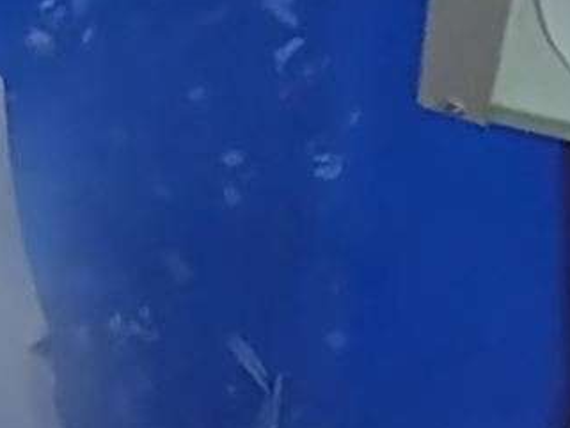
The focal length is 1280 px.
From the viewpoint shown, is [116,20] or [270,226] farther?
[116,20]

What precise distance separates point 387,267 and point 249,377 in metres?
0.094

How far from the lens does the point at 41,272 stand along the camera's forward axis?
2.204ft

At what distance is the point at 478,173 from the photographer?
695 mm

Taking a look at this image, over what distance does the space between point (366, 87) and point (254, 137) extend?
0.234 ft

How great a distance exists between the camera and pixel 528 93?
358 mm

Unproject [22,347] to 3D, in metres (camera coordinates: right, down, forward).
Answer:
(-0.134, 0.068, 0.649)

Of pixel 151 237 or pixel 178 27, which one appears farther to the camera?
pixel 178 27

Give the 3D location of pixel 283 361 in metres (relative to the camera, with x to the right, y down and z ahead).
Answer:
(-0.001, 0.074, 0.655)

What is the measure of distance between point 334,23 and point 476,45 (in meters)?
0.424

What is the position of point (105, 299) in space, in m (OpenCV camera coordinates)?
(-0.093, 0.044, 0.662)

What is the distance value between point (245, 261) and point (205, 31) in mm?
157

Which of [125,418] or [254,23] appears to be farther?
[254,23]

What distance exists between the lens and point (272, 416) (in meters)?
0.646

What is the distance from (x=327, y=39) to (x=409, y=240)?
0.140 m

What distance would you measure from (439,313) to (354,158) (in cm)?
10.7

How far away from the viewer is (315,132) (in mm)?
724

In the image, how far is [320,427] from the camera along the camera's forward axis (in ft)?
2.104

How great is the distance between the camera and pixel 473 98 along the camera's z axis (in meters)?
0.359

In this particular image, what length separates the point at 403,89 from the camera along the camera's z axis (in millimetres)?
732

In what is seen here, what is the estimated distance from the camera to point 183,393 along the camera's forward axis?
2.117ft
